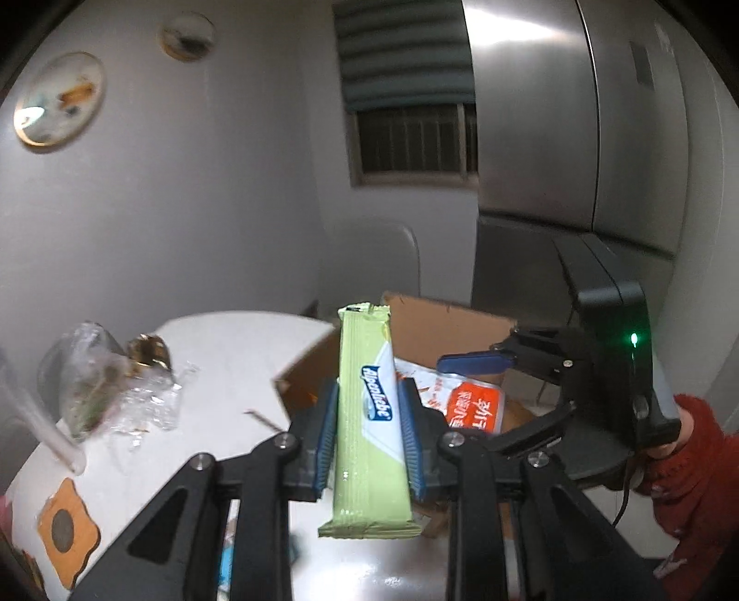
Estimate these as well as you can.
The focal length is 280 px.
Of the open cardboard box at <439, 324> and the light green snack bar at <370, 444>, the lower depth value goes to the light green snack bar.
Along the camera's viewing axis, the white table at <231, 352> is 538 millimeters out.
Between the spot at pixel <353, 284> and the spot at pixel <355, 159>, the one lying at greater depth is the spot at pixel <355, 159>.
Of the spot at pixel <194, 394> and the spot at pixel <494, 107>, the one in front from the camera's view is the spot at pixel <194, 394>.
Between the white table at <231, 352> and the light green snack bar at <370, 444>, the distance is 522 millimeters.
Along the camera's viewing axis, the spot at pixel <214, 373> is 483 millimeters out.
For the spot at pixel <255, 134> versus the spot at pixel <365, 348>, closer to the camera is the spot at pixel <365, 348>.
